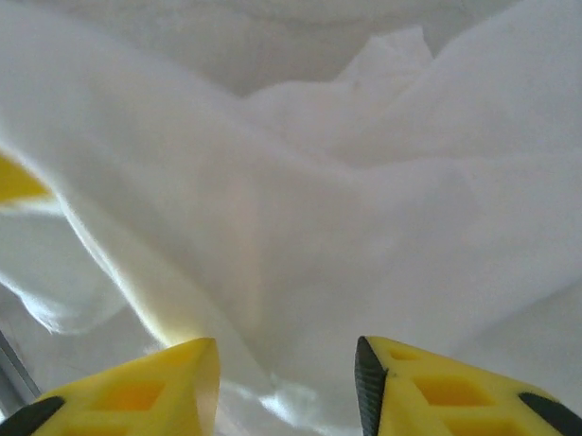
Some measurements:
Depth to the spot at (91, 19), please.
roughly 0.390 metres

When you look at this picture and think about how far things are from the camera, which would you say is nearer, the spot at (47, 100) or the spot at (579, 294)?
the spot at (47, 100)

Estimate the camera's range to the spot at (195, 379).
roughly 0.076 metres

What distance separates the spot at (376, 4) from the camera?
roughly 0.307 metres

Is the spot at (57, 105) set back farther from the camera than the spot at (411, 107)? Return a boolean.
false

